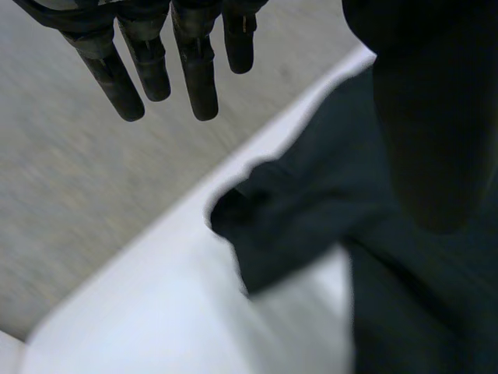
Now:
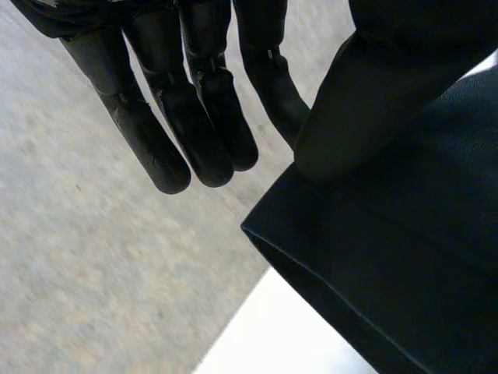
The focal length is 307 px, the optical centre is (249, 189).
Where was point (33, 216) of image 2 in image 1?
[36, 78]
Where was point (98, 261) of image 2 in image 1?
[89, 130]
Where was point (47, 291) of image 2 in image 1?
[44, 144]
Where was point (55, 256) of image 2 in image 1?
[53, 118]
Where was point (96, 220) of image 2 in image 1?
[90, 96]
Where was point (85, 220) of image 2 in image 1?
[81, 94]
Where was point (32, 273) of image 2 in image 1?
[32, 127]
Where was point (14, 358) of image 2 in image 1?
[15, 188]
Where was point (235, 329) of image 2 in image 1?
[187, 203]
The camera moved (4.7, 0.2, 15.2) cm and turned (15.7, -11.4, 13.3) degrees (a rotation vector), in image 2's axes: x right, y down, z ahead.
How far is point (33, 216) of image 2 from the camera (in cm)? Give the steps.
Same point in image 1: (36, 78)
Lens distortion: small
Corrected for the turn = (36, 78) rotated by (-15.7, 11.4, -13.3) degrees = (114, 210)
Parallax in x = 114 - 33 = 81 px
Pixels from centre = 114 - 249 = -135 px
Depth = (focal length · move right - pixels from centre · move ahead) / parallax = (307 · 4.7 - (-135) · 15.2) / 81 = (1442.9 - (-2052)) / 81 = 3494.9 / 81 = 43.1 cm
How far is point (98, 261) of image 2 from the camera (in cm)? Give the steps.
Same point in image 1: (89, 130)
Lens distortion: small
Corrected for the turn = (89, 130) rotated by (-15.7, 11.4, -13.3) degrees = (161, 244)
Parallax in x = 161 - 98 = 63 px
Pixels from centre = 161 - 249 = -88 px
Depth = (focal length · move right - pixels from centre · move ahead) / parallax = (307 · 4.7 - (-88) · 15.2) / 63 = (1442.9 - (-1337.6)) / 63 = 2780.5 / 63 = 44.1 cm
